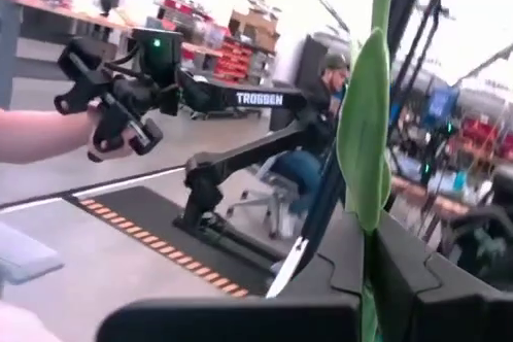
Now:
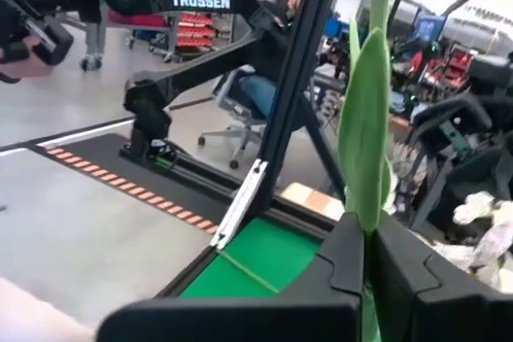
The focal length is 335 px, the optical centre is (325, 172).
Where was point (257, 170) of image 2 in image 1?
[299, 247]
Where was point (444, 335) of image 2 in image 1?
on the gripper
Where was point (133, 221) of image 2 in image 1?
[154, 276]
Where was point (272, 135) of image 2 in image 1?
[314, 216]
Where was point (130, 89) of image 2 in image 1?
[192, 169]
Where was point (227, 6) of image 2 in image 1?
[280, 103]
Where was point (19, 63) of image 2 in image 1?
[115, 152]
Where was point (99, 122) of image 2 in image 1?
[129, 174]
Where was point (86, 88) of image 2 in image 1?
hidden
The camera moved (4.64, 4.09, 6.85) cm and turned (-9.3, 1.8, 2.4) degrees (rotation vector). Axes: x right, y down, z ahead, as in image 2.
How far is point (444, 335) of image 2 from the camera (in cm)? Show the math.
Same point in image 1: it moves with the camera, so can't triangulate
Estimated depth ~ 4.7 cm
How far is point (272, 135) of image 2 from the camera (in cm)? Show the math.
Same point in image 1: (314, 216)
Lens distortion: small
With the camera's turn undone = (314, 216) rotated by (9.3, -1.8, -2.4) degrees = (304, 162)
Shift in x = 304 - 272 = 32 px
Pixels from centre = 304 - 325 = -21 px
Depth = (focal length * move right - pixels from centre * move ahead) / shift = (335 * 4.64 - (-21) * 6.85) / 32 = (1554.4 - (-143.85)) / 32 = 1698.25 / 32 = 53.1 cm
